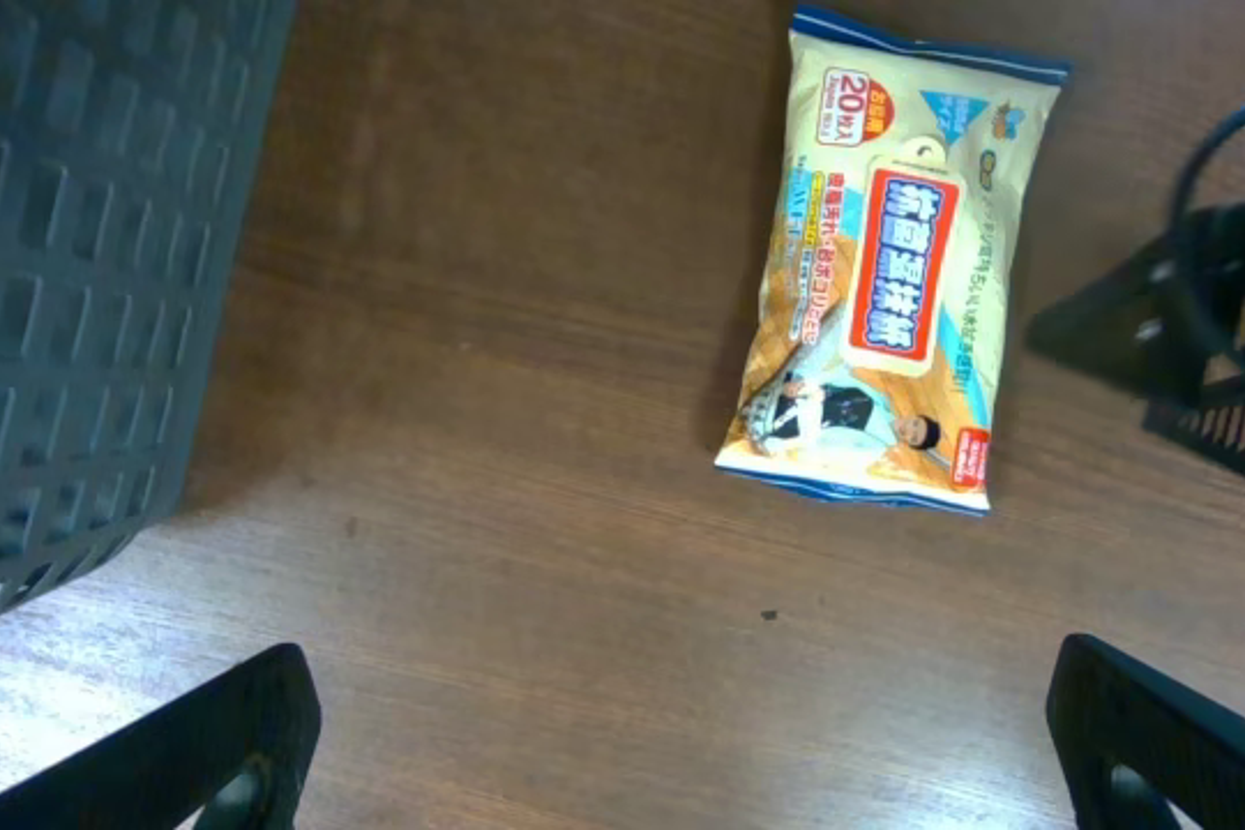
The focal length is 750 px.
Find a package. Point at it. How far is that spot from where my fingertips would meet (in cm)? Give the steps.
Where the fingertips would meet: pixel (681, 682), depth ≈ 9.5 cm
Package: pixel (914, 127), depth ≈ 35.0 cm
Ahead = object depth - fingertip depth = 35.0 - 9.5 = 25.5 cm
Right of the fingertips ≈ 10.7 cm
Down from the fingertips ≈ -17.0 cm
Straight-line distance = √(ahead² + right² + down²) = √(25.5² + 10.7² + (-17.0)²) = 32.5 cm
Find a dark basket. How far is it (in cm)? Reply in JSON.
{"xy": [111, 91], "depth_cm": 24.5}
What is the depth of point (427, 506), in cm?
37.7
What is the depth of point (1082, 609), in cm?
38.9
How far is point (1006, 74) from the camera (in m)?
0.36
